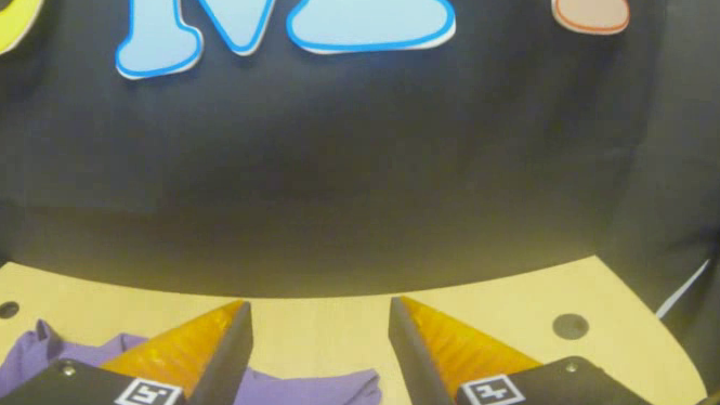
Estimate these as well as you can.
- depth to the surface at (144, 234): 38.0 centimeters
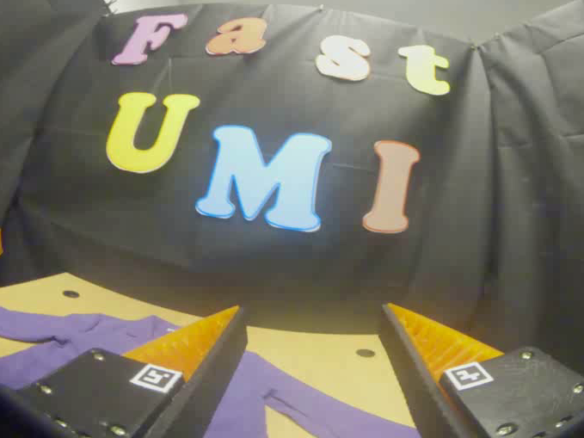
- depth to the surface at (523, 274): 55.1 centimeters
